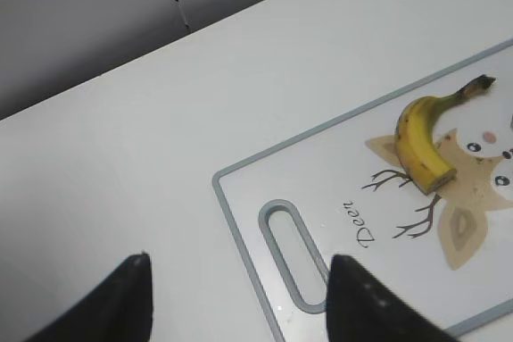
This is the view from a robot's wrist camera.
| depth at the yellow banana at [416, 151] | 39.2cm |
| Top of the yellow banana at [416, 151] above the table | 3.5cm |
